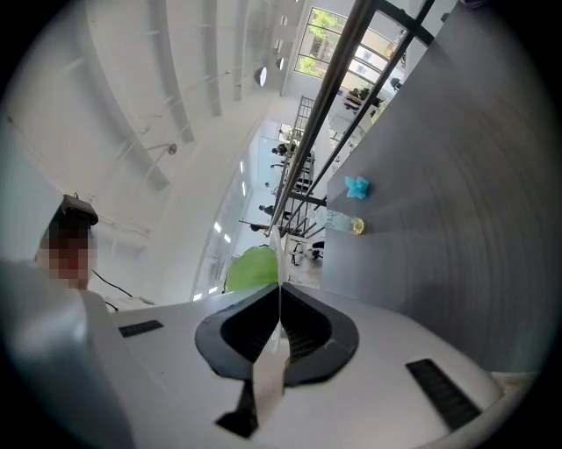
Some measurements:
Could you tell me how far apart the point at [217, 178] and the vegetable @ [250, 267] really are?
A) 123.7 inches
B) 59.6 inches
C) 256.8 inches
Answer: A
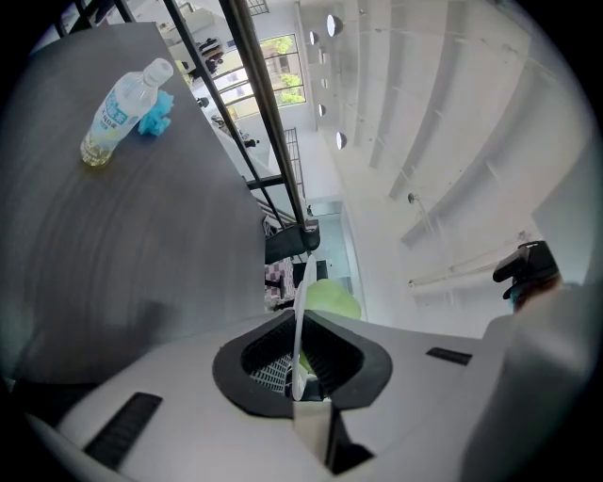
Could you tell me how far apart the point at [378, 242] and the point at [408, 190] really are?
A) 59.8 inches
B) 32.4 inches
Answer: A
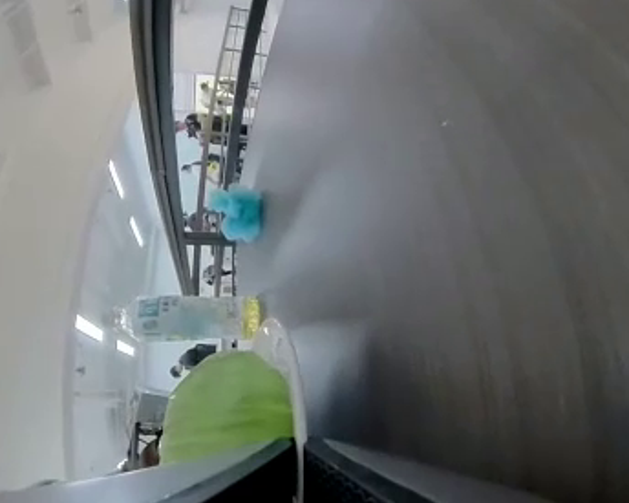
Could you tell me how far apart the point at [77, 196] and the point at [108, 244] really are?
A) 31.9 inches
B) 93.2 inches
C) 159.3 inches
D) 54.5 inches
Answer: D
